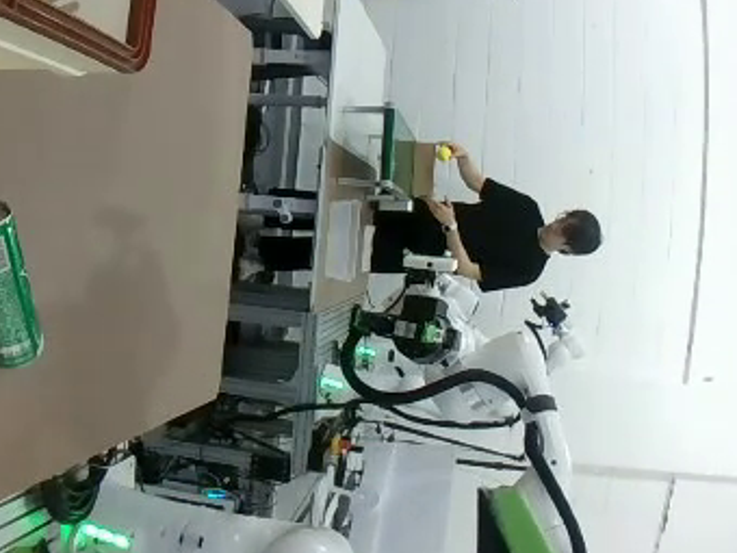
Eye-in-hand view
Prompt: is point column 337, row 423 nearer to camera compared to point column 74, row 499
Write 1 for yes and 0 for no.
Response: 0

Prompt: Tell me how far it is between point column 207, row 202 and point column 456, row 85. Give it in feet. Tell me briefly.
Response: Around 12ft, point to point.

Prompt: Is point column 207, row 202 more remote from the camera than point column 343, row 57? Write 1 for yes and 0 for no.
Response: 0

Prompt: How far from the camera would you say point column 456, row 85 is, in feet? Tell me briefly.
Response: 15ft.

